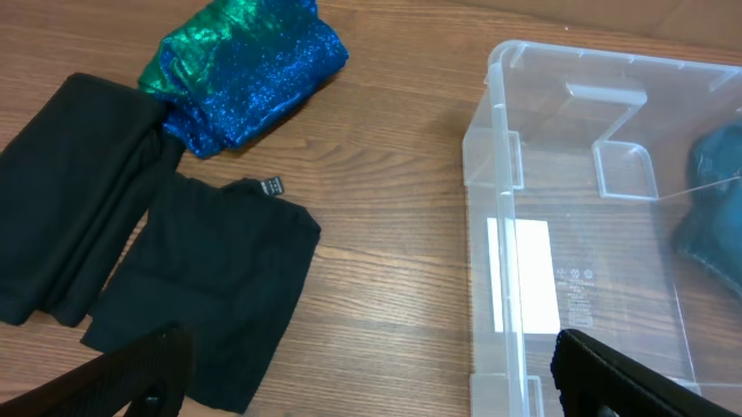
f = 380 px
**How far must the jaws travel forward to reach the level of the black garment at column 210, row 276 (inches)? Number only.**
9.0

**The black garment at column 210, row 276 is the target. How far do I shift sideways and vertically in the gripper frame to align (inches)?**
left by 6.2, down by 5.8

